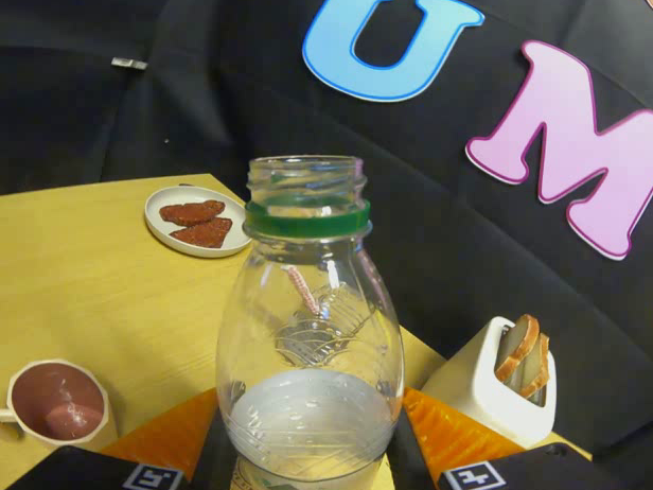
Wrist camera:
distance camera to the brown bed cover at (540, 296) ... Brown bed cover not visible
can see the white plate ... 1
the surface at (70, 114) or the pink-lined cup farther away ... The surface at (70, 114)
the table at (51, 277) → the surface at (209, 353) length ... 246 millimetres
depth of the surface at (474, 245) ... 531 millimetres
